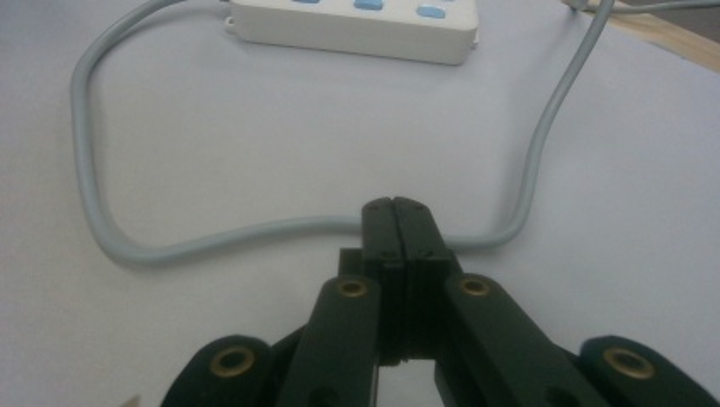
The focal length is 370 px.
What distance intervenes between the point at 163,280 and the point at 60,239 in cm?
5.6

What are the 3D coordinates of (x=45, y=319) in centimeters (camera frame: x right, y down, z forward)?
(-13.1, 4.9, 15.3)

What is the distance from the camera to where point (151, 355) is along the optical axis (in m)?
0.148

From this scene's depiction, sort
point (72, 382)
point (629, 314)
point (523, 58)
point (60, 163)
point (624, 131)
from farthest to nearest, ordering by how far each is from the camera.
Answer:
point (523, 58) > point (624, 131) > point (60, 163) > point (629, 314) > point (72, 382)

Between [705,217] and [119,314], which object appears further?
[705,217]

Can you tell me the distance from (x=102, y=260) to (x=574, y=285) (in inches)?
8.79

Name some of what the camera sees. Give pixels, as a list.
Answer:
- cable (257, 231)

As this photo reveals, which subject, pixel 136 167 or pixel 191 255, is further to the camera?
pixel 136 167

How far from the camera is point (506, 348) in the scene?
5.5 cm

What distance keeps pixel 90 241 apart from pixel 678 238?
0.984ft

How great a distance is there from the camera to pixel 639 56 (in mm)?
288

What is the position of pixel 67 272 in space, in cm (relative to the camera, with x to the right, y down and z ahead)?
(-13.1, 3.1, 16.4)

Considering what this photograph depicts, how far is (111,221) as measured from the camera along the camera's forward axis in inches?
7.03

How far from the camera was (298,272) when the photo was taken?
0.172 metres

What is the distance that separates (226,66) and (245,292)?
0.158 m

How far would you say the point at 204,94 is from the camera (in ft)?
0.753

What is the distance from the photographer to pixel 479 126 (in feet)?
0.762

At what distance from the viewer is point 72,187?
7.36 inches
